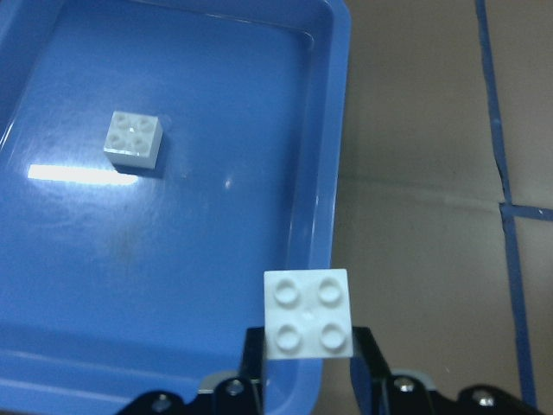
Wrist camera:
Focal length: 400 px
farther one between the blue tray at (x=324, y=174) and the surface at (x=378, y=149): The surface at (x=378, y=149).
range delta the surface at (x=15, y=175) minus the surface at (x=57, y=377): 5.5 cm.
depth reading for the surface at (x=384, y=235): 29.3 cm.
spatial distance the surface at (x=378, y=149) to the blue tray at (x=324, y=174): 6.8 cm.
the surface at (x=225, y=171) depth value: 29.8 cm.
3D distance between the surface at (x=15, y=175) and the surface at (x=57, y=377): 14.5 cm.
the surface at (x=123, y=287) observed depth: 26.3 cm.
